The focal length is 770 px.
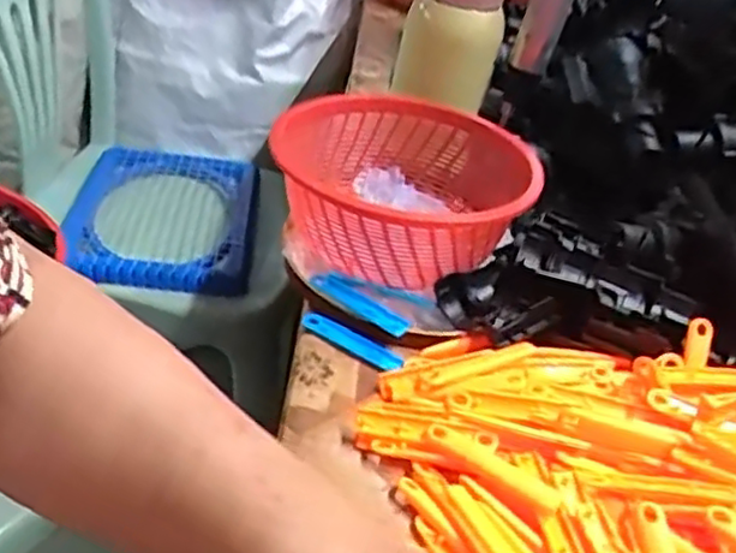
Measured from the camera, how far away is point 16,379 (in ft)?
0.989

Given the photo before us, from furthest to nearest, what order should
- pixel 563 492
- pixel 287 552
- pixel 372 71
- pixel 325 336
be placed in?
pixel 372 71
pixel 325 336
pixel 563 492
pixel 287 552

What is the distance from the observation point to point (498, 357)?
1.550 ft

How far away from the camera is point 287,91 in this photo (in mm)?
1206

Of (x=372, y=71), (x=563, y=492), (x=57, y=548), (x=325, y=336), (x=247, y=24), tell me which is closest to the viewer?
(x=563, y=492)

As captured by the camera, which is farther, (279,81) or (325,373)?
(279,81)

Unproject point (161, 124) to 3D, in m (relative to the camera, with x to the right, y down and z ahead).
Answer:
(-0.340, -0.250, 1.268)

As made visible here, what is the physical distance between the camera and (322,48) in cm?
121.7

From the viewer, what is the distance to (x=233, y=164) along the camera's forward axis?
1.231m

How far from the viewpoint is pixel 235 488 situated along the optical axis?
26.4 centimetres

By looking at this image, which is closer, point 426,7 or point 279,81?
point 426,7

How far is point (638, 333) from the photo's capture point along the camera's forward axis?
0.479m

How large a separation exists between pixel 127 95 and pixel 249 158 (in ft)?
0.736

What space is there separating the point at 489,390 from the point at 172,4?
3.098 feet

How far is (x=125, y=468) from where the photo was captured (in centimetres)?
28.0

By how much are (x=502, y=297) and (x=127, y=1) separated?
929 millimetres

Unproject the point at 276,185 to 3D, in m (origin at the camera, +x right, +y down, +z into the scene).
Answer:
(-0.148, -0.147, 1.249)

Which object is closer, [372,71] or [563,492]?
[563,492]

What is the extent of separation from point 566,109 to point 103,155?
0.847 m

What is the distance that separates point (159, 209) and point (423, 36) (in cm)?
66.2

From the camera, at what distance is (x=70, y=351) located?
0.306 metres

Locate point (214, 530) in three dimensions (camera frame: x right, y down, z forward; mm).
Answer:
(-51, 85, 257)

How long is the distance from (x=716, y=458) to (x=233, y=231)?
0.778 meters
